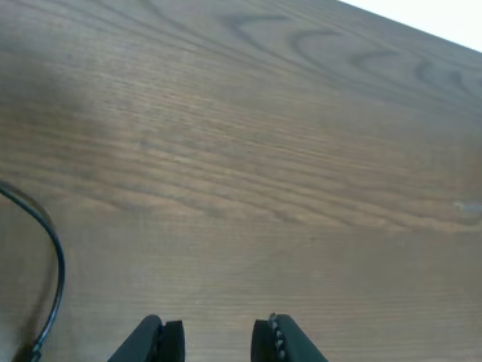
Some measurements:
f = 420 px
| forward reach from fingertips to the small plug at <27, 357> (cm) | 15 |
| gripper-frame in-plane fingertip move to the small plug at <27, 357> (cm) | 14 to the left, 18 down |
